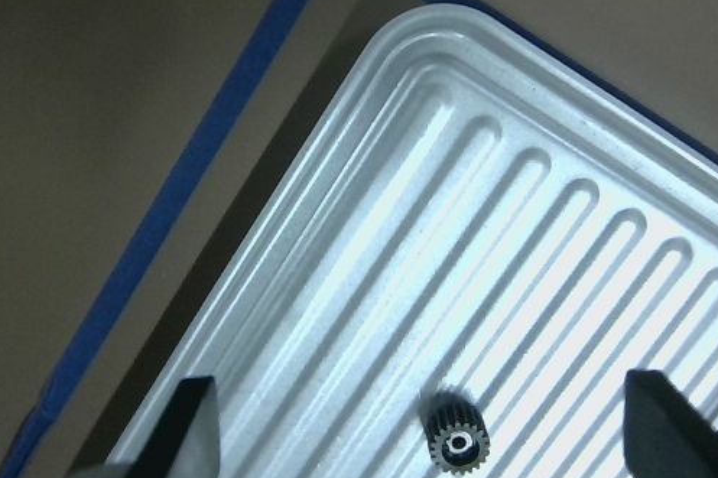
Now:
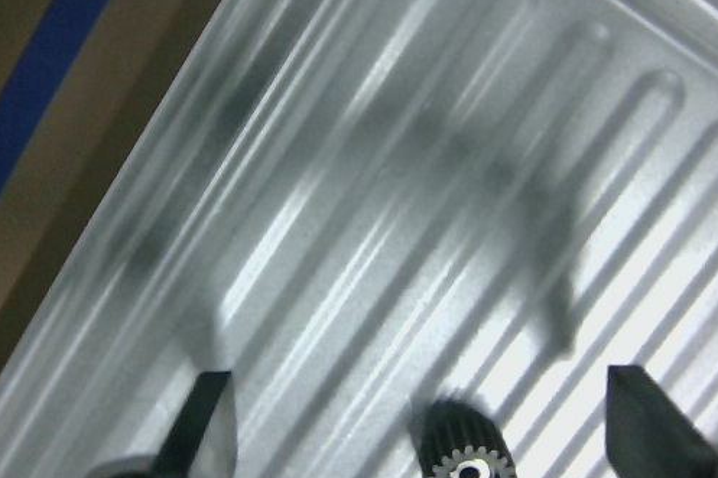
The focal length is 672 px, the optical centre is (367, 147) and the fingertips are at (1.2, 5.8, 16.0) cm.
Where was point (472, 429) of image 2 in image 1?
[460, 411]
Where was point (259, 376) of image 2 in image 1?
[320, 375]
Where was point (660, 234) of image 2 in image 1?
[587, 285]
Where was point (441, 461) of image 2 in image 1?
[439, 432]
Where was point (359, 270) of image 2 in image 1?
[385, 307]
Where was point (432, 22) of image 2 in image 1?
[433, 149]
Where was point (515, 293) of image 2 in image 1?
[489, 323]
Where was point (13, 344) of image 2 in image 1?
[176, 341]
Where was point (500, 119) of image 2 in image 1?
[478, 210]
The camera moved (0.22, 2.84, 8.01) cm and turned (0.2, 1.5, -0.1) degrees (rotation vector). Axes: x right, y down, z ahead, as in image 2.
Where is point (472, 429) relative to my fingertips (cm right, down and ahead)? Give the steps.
In image 1: (460, 411)
Lens distortion: small
With the camera's turn undone = (460, 411) rotated by (-0.2, -1.5, 0.1) degrees = (442, 413)
Parallax in x = 442 − 472 = -30 px
Pixels from centre = 442 − 367 = 75 px
Depth = (focal length × move right − pixels from centre × move ahead) ÷ parallax = (672 × 0.22 − 75 × 8.01) ÷ (-30) = (147.84 − 600.75) ÷ (-30) = -452.91 ÷ (-30) = 15.1 cm
Right of the camera = (x − centre x) × depth ÷ focal length = (472 − 367) × 15.1 ÷ 672 = 2.4 cm
Down from the camera = (y − centre y) × depth ÷ focal length = (429 − 147) × 15.1 ÷ 672 = 6.3 cm
Offset = (right, down, depth) − fingertips = (2.4, 6.3, 15.1) − (1.2, 5.8, 16.0) = (1.2, 0.5, -0.9) cm
Between the fingers? yes
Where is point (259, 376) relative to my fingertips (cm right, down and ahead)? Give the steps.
In image 1: (320, 375)
Lens distortion: small
With the camera's turn undone = (320, 375) rotated by (-0.2, -1.5, 0.1) degrees = (302, 378)
Parallax in x = 302 − 259 = 43 px
Pixels from centre = 302 − 367 = -65 px
Depth = (focal length × move right − pixels from centre × move ahead) ÷ parallax = (672 × 0.22 − (-65) × 8.01) ÷ 43 = (147.84 − (-520.65)) ÷ 43 = 668.49 ÷ 43 = 15.5 cm
Right of the camera = (x − centre x) × depth ÷ focal length = (259 − 367) × 15.5 ÷ 672 = -2.5 cm
Down from the camera = (y − centre y) × depth ÷ focal length = (376 − 147) × 15.5 ÷ 672 = 5.3 cm
Offset = (right, down, depth) − fingertips = (-2.5, 5.3, 15.5) − (1.2, 5.8, 16.0) = (-3.7, -0.5, -0.5) cm
Between the fingers? maybe
